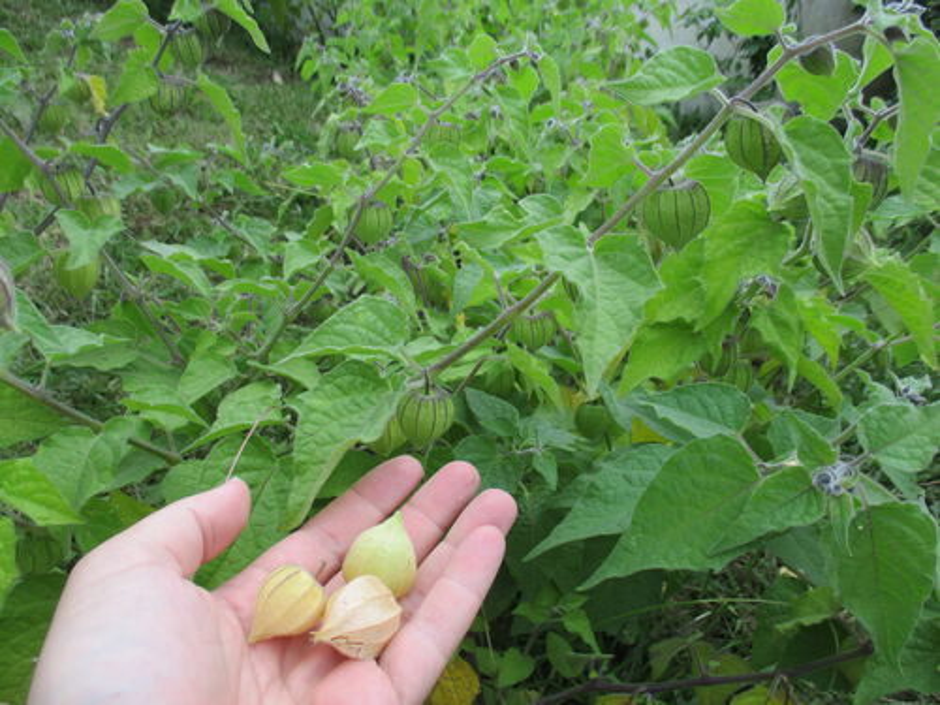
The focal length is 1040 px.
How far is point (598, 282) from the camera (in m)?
0.455
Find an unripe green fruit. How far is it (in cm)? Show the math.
Pixel: (677, 213)
Opposite edges: (647, 226), (707, 198)
Size in pixels = sqrt((707 - 647)^2 + (226 - 198)^2) = 66 px
True size ≈ 3.2 cm
Depth = focal length * true size / size in pixels = 1040 * 3.2 / 66 = 50.4 cm
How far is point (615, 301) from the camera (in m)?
0.451
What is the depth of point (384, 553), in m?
0.538
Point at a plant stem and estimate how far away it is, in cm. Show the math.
Pixel: (657, 183)
Opposite edges: (427, 371), (863, 17)
Size in pixels = sqrt((863 - 427)^2 + (371 - 17)^2) = 562 px
True size ≈ 25.2 cm
Depth = focal length * true size / size in pixels = 1040 * 25.2 / 562 = 46.6 cm
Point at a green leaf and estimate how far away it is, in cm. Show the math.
Pixel: (685, 510)
Opposite edges: (589, 587), (745, 450)
Size in pixels = sqrt((745 - 589)^2 + (587 - 450)^2) = 208 px
True size ≈ 9.5 cm
Depth = focal length * true size / size in pixels = 1040 * 9.5 / 208 = 47.5 cm
